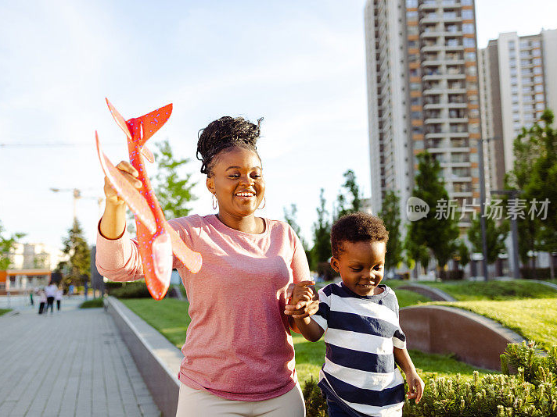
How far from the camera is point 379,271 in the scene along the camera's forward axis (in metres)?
2.33

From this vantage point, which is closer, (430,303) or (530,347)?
(530,347)

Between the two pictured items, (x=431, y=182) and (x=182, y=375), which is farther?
(x=431, y=182)

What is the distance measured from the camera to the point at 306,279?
7.26ft

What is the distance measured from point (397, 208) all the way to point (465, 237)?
44782 millimetres

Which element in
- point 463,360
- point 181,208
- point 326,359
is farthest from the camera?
point 181,208

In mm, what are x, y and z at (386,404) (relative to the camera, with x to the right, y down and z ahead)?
(444, 810, 2178)

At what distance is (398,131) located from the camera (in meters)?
71.8

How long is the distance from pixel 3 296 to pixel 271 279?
5141cm

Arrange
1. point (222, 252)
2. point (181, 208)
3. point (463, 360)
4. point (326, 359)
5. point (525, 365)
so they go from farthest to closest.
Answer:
point (181, 208) > point (463, 360) > point (525, 365) > point (326, 359) > point (222, 252)

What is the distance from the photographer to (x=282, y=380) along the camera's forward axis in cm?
204

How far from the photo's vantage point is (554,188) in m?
19.2

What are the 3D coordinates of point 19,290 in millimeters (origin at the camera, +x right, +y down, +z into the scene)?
(-22661, 7168, 45470)

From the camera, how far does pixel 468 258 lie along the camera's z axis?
49.2 meters

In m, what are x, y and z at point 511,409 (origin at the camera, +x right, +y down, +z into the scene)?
(1.35, 1.17, 3.06)

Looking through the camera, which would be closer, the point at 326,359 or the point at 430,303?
the point at 326,359

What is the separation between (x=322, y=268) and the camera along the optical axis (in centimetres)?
2582

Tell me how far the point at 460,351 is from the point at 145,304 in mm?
13325

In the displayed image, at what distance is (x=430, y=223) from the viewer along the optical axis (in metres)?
26.2

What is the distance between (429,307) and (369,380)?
19.4ft

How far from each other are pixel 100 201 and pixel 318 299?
4266 cm

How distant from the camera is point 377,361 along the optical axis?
7.23ft

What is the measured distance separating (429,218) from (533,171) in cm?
660
